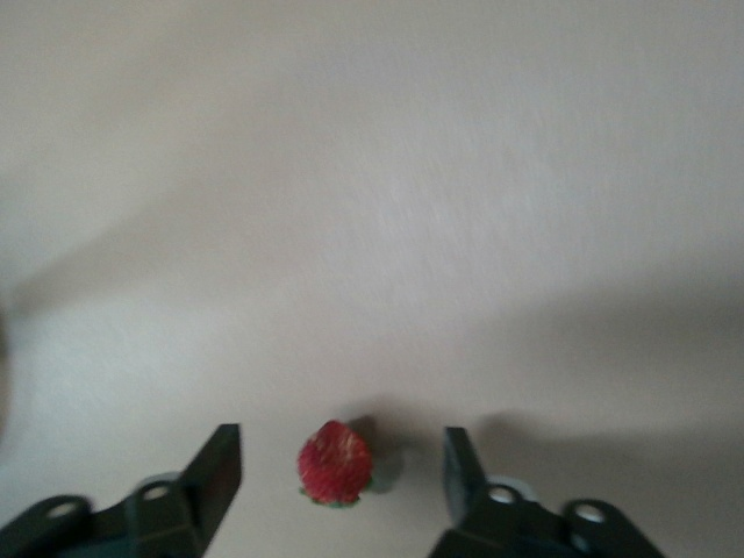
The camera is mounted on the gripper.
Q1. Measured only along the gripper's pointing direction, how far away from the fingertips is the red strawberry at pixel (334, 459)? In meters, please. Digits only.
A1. 0.006

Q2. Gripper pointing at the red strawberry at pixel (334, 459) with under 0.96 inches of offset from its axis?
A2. Yes

